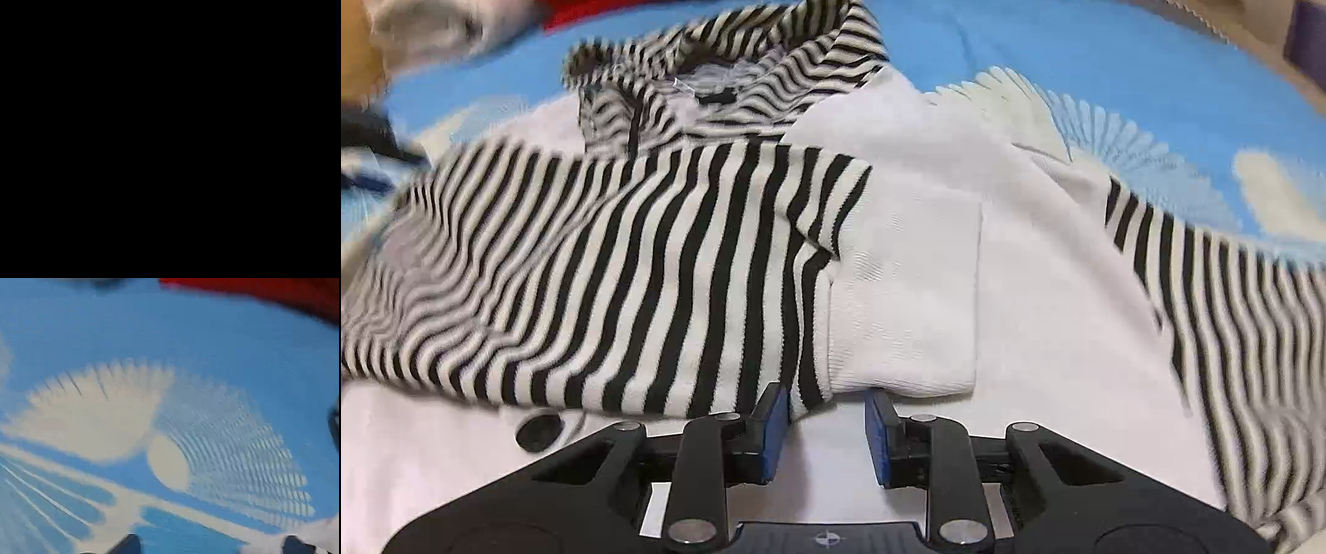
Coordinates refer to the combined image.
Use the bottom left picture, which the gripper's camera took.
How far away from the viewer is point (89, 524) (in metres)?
0.199

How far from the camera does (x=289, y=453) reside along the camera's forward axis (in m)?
0.265

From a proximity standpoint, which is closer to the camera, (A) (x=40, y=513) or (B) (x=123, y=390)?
(A) (x=40, y=513)

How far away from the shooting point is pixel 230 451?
0.851 ft

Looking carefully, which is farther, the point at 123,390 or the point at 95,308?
the point at 95,308

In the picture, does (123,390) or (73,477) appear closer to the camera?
(73,477)

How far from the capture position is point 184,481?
0.232 meters

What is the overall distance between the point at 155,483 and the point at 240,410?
11.8cm

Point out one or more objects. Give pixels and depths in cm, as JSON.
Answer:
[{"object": "bedspread", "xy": [136, 346], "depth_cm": 36.5}]

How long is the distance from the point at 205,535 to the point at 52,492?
0.113m

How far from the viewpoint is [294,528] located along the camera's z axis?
206mm

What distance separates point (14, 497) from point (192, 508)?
131mm

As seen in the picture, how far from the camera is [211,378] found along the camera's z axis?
33.3 cm

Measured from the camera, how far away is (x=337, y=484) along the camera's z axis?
245mm

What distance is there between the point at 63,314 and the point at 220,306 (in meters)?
0.234

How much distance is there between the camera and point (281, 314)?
1.602 feet

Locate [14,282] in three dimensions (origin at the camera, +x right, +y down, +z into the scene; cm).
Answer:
(-29.0, -25.1, 50.0)

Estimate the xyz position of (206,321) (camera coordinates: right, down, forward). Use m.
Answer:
(0.048, -0.134, 0.432)
